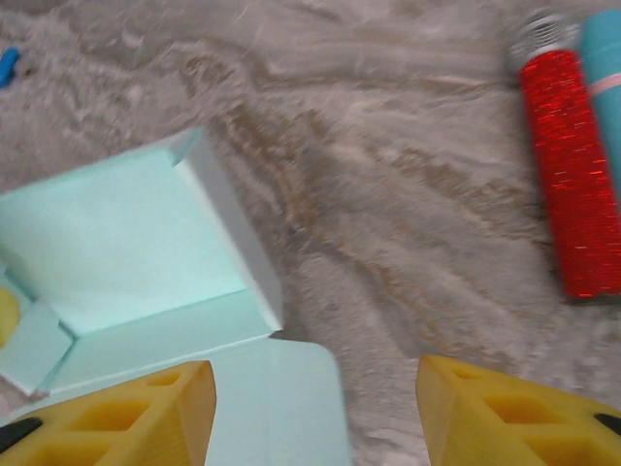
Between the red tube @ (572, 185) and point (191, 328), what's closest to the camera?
point (191, 328)
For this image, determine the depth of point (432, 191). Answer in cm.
about 29.8cm
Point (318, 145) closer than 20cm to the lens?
no
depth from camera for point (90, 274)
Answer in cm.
about 21.8cm
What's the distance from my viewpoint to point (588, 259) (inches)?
about 9.4in
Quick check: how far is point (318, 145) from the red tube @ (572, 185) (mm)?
about 189mm
